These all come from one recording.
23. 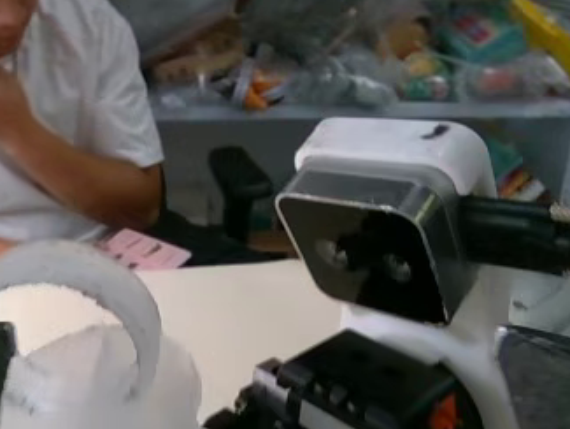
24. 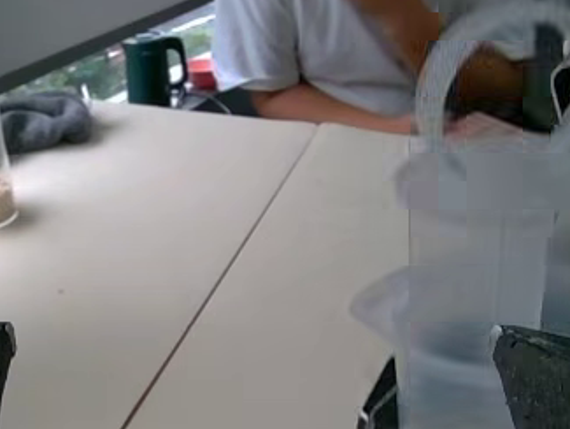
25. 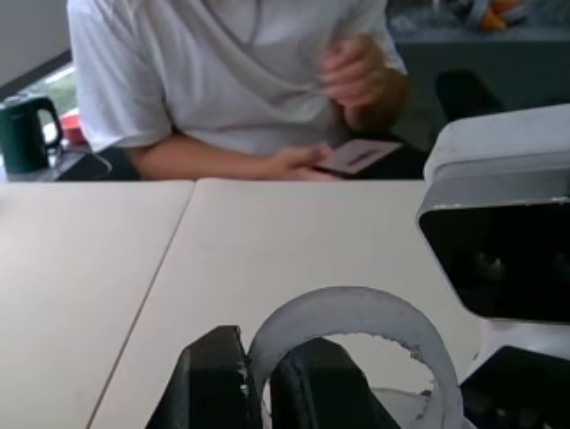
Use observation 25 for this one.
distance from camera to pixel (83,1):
0.937 m.
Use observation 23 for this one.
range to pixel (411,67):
1.546 m.
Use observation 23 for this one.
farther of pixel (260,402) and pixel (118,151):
Pixel (118,151).
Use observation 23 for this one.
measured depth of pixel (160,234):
1.028 m.
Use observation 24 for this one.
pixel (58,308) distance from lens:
0.462 m.
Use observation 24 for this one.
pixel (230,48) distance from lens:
1.036 m.
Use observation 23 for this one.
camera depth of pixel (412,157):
0.158 m.
